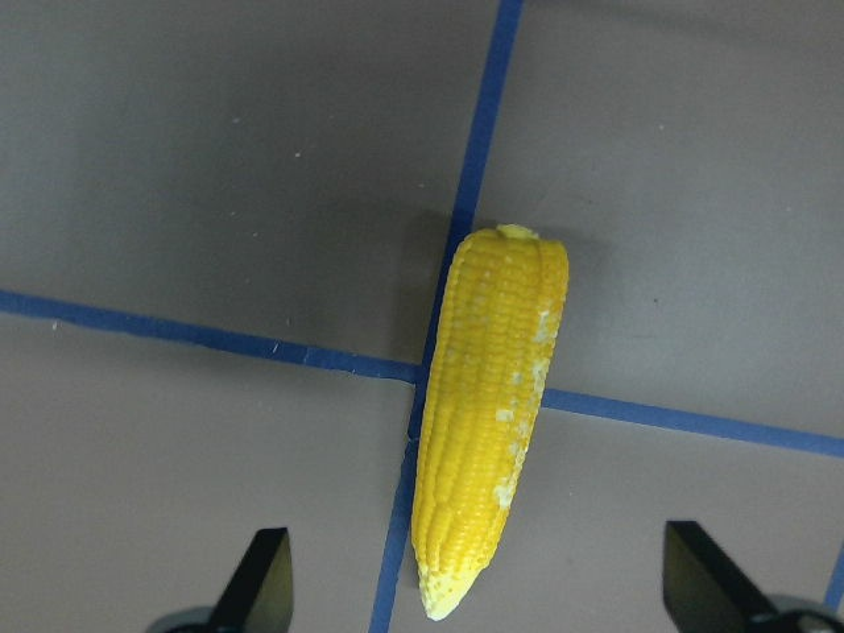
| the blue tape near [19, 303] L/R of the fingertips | Left. |
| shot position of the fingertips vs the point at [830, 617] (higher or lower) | Higher. |
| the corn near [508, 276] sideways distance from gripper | Right: 1.9cm. |
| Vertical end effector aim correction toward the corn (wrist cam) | Up. |
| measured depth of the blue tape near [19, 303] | 27.6cm. |
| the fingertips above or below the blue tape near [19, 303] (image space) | Below. |
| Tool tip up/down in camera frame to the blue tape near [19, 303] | Up. |
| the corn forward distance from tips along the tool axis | 8.3cm. |
